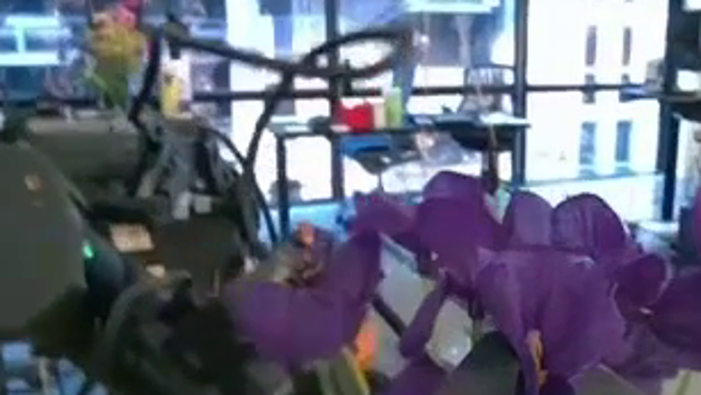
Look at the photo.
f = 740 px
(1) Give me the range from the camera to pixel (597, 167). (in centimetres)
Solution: The depth is 518.6 cm.
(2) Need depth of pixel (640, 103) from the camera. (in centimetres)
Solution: About 501.3 cm from the camera.
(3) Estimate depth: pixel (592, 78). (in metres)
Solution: Close to 5.119 m.
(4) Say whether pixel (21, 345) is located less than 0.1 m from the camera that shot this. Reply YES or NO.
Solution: NO
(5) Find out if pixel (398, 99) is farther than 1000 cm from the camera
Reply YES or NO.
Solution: NO
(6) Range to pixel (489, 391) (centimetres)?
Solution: 8.1 cm or so.
